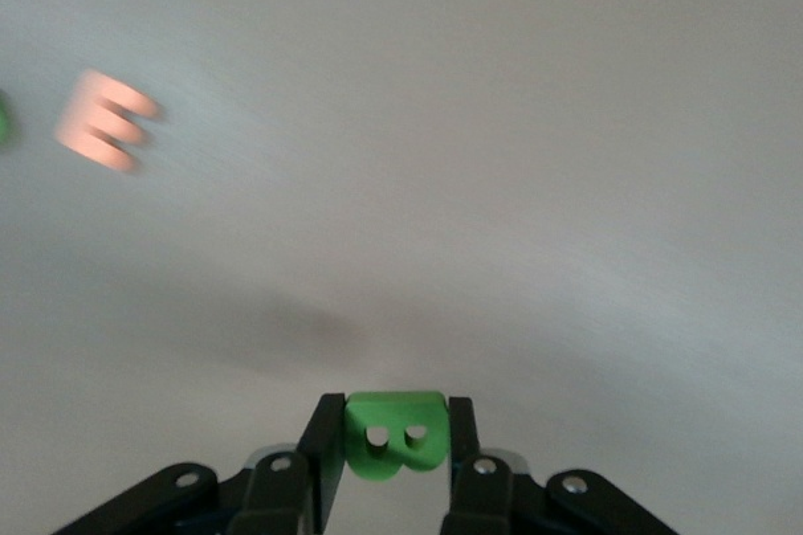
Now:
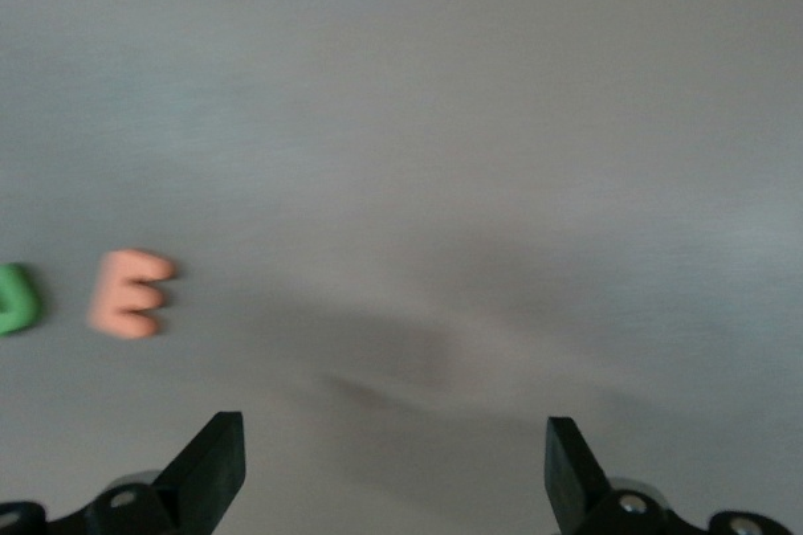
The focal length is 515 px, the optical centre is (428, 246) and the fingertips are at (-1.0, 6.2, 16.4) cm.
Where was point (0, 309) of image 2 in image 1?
out of view
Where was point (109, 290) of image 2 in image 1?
[84, 104]
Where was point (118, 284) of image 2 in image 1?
[95, 101]
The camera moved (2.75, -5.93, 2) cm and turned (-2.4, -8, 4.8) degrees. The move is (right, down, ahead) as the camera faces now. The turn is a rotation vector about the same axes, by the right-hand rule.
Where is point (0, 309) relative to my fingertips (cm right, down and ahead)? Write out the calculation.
In image 1: out of view, so can't triangulate
Depth ~ 19.5 cm
Right of the camera ~ -16.4 cm
Down from the camera ~ 2.4 cm
Offset = (right, down, depth) - fingertips = (-16.4, 2.4, 19.5) - (-1.0, 6.2, 16.4) = (-15.4, -3.8, 3.1) cm
Is that point where the fingertips would close? no
